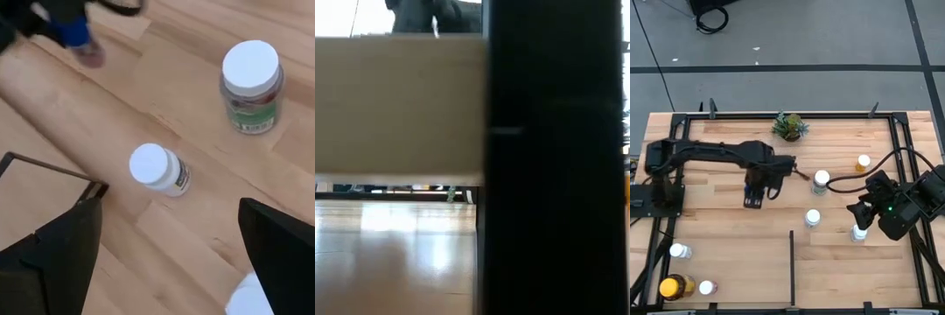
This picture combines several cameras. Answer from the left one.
[request] How far is the green label @ <252, 116> laterally from where the fingertips are? Report lengths in m. Use signs: + is right.
[reply] 0.100
[request] Along the gripper's forward direction, how far do the fingertips have left to the green label @ <252, 116>? Report lengths in m.
[reply] 0.200
[request] Estimate the straight-line distance from the gripper tips to the small white-capped white bottle @ <161, 171>. Report lengths in m.
[reply] 0.184
